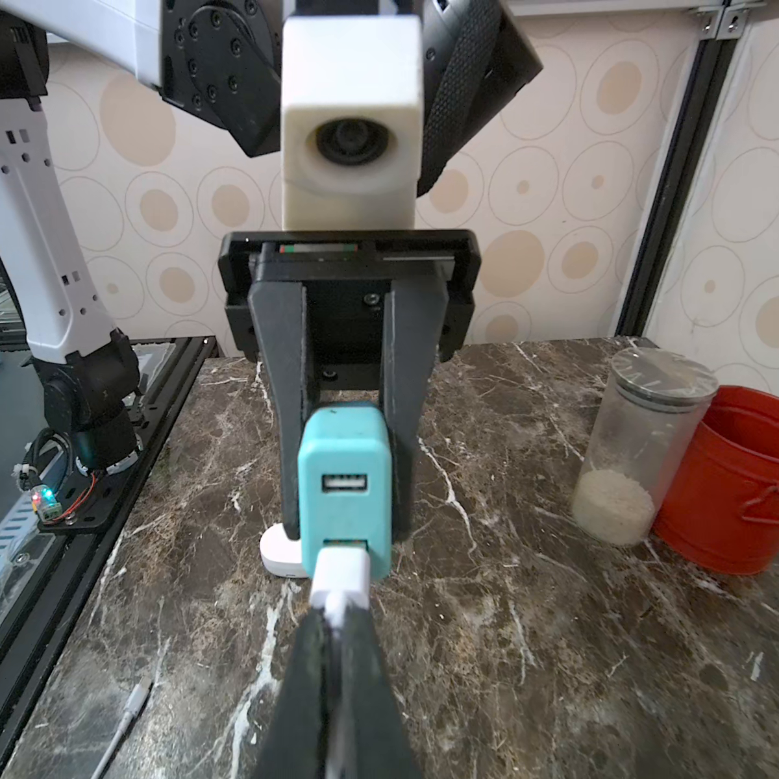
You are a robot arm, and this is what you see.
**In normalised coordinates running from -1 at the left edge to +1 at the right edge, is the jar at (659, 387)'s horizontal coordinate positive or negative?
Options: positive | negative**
positive

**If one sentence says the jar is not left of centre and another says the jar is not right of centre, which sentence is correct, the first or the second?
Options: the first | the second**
the first

